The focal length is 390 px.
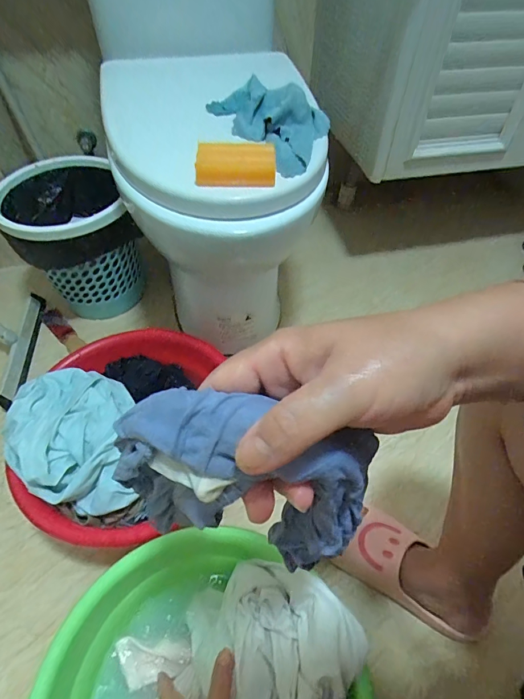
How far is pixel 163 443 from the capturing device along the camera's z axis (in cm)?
18.1

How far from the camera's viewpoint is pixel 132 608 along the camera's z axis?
54.3 cm

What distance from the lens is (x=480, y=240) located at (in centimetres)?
111.4

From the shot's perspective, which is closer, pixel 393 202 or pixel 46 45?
pixel 46 45

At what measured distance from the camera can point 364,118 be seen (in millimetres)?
768

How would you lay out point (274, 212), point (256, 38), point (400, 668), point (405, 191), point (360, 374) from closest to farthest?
point (360, 374) < point (274, 212) < point (400, 668) < point (256, 38) < point (405, 191)

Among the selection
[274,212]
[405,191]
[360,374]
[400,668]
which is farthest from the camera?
[405,191]

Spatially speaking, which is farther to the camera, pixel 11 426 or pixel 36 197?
pixel 36 197

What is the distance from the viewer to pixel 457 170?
2.736ft

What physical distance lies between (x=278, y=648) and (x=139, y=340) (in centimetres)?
51.2

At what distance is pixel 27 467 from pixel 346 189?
3.616 feet

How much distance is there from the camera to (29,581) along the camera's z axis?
597 millimetres

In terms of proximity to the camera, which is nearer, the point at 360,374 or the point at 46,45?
the point at 360,374

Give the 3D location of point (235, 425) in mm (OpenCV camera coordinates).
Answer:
(-12, 35, 180)

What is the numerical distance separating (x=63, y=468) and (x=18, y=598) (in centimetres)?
23.7

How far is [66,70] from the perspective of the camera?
886 mm

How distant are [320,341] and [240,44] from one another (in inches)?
39.37

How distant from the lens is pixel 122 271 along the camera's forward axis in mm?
836

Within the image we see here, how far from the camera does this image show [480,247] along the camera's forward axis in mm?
1137

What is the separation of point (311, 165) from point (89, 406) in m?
0.458

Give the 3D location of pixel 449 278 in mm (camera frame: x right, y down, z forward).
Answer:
(589, -223, 1215)

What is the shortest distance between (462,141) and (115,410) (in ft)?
2.691

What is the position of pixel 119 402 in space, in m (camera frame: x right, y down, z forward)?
(-0.221, 0.082, 0.603)
